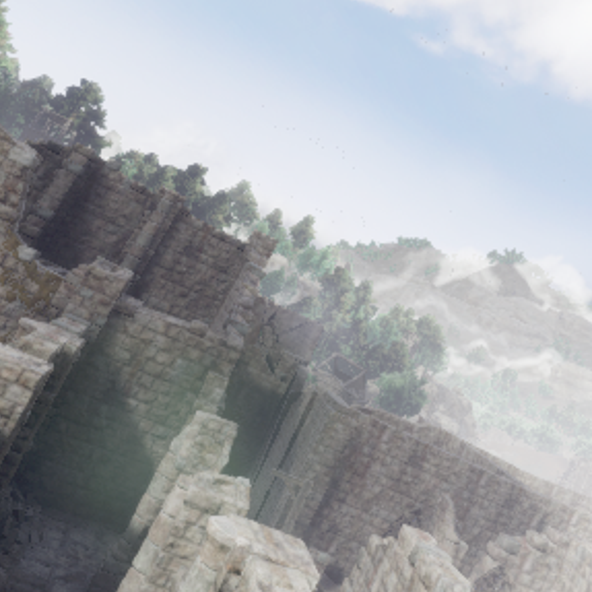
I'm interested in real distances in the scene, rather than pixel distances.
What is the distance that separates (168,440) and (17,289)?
7.17m

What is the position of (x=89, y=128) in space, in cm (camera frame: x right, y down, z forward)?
(-2274, -1944, 7937)

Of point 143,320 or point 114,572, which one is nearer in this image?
point 114,572

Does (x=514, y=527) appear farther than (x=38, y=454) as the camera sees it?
Yes

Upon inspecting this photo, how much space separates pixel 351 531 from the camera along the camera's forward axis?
28.7m

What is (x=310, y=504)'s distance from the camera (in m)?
28.2

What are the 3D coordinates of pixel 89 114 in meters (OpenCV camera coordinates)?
(-22.73, -21.07, 79.17)

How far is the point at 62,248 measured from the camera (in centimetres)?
3322

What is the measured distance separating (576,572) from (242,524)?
781 inches

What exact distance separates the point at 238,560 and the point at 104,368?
16059 mm

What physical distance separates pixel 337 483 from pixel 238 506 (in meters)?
14.3

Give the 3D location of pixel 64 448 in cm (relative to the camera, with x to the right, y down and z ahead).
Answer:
(-750, 505, 2458)

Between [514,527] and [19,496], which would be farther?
[514,527]

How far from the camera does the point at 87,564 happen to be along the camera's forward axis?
70.9ft

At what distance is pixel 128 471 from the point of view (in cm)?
2491

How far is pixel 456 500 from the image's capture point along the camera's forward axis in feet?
95.5

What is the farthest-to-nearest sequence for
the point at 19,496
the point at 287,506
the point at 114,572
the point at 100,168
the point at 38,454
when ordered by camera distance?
the point at 100,168
the point at 287,506
the point at 38,454
the point at 19,496
the point at 114,572

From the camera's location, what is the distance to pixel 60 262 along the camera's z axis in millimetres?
33241

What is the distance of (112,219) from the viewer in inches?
1318

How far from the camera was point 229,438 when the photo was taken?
2043 centimetres

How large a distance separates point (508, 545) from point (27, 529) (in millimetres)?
16610

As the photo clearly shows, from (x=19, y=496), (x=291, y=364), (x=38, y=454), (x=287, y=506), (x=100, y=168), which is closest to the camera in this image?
(x=19, y=496)

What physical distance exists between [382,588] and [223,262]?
68.8 feet
